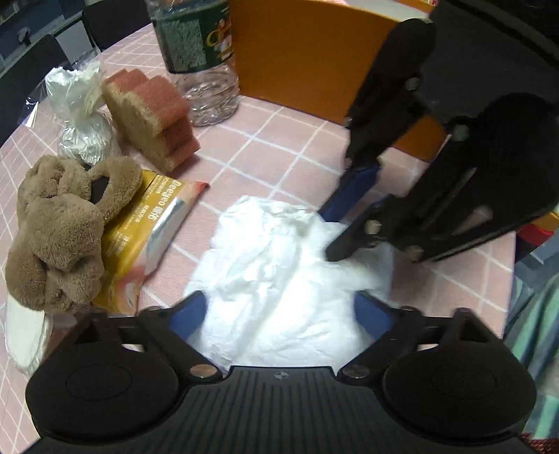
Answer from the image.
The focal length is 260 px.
i need the depth for the white cloth near (279, 279)
(A) 13.9 cm (B) 7.2 cm
(A)
I need to know which is nearer the camera, the box near (300, 52) or the spot at (129, 93).
(A) the box near (300, 52) (B) the spot at (129, 93)
(B)
How far back from the lens is the spot at (168, 121)?
(A) 8.6 cm (B) 5.1 cm (C) 14.5 cm
(C)
Are the camera and the spot at (146, 191) separated by more than 10 cm?
(A) No (B) Yes
(B)
From the viewpoint of this shot, is the spot at (69, 313) under 30 cm away?
(A) No (B) Yes
(B)
Checking: how far is the spot at (194, 242) from my camera right now?
(A) 16.9 cm (B) 35.2 cm
(A)
